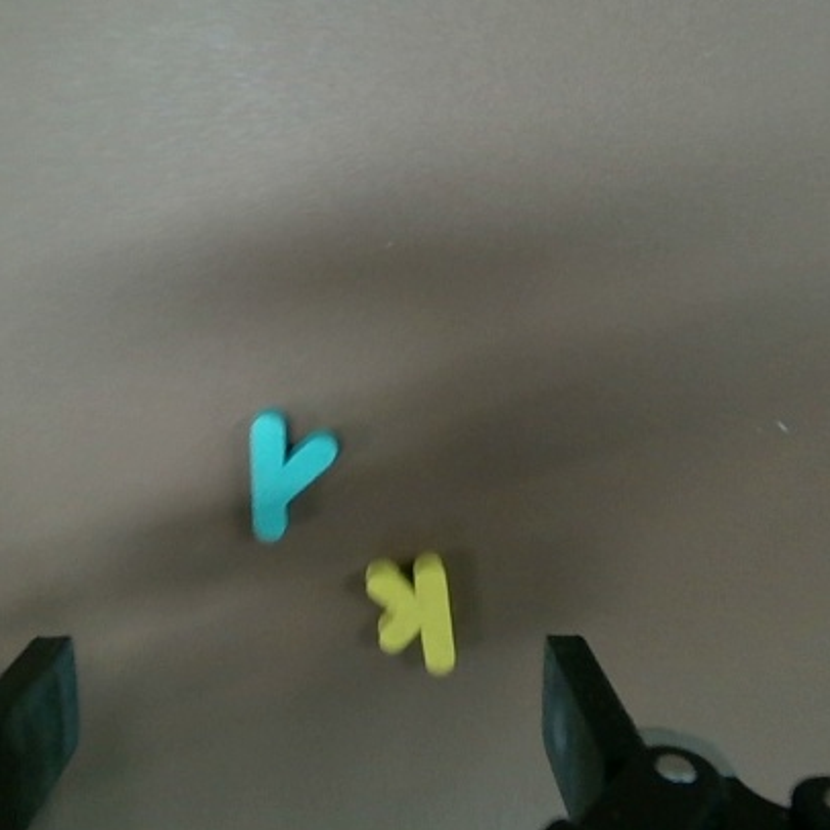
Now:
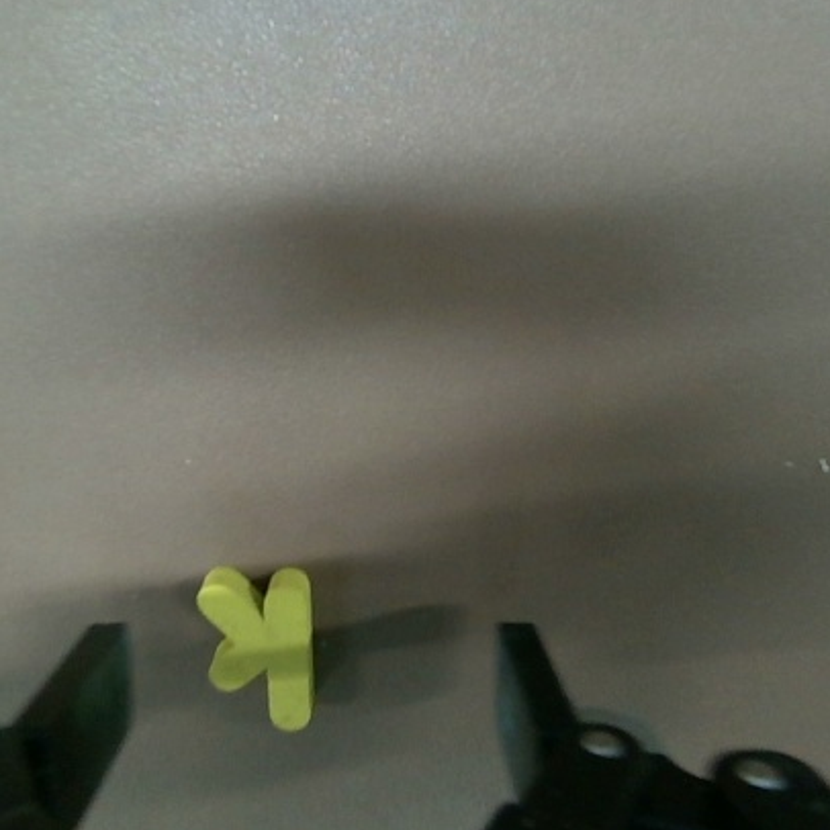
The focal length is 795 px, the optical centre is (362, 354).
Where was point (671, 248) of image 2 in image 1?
[660, 296]
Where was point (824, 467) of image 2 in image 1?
[782, 427]
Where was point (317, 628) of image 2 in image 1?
[451, 598]
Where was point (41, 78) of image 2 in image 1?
[223, 240]
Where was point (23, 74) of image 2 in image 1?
[210, 239]
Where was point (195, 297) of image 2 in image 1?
[343, 374]
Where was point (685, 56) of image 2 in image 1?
[653, 172]
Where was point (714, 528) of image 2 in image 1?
[714, 480]
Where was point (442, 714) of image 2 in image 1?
[544, 644]
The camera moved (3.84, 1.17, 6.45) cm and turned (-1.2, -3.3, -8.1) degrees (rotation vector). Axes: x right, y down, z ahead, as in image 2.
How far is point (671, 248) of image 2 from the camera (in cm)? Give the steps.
Same point in image 1: (660, 296)
Lens distortion: small
Corrected for the turn = (660, 296) rotated by (1.2, 3.3, 8.1) degrees = (720, 325)
Shift in y = 325 - 248 = 77 px
Pixels from centre = 325 - 354 = -29 px
Depth = (focal length * move down - pixels from centre * move ahead) / shift = (795 * 1.17 - (-29) * 6.45) / 77 = (930.15 - (-187.05)) / 77 = 1117.2 / 77 = 14.5 cm
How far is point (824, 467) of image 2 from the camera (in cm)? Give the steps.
Same point in image 1: (782, 427)
Lens distortion: small
Corrected for the turn = (782, 427) rotated by (1.2, 3.3, 8.1) degrees = (827, 476)
Shift in y = 476 - 467 = 9 px, too small to triangulate
Estimated depth ~ 15.4 cm
